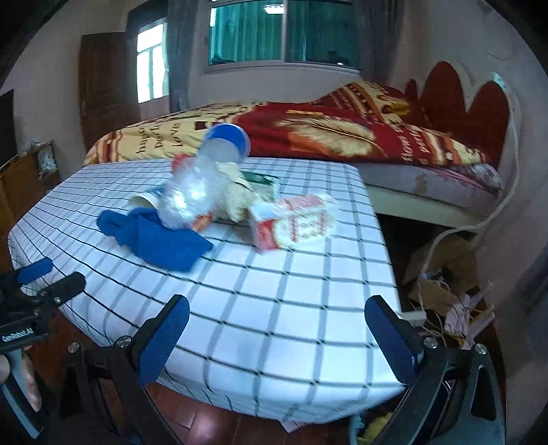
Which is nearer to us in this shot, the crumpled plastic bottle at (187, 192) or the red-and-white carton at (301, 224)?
That would be the crumpled plastic bottle.
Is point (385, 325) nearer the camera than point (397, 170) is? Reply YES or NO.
YES.
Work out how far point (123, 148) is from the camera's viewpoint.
It's roughly 0.649 m from the lens.
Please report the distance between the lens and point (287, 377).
Depth: 0.142 m.
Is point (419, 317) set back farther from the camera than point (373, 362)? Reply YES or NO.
YES.
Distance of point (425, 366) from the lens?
Roughly 0.051 m from the viewpoint.
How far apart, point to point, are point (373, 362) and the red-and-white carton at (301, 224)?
The distance is about 0.176 m.
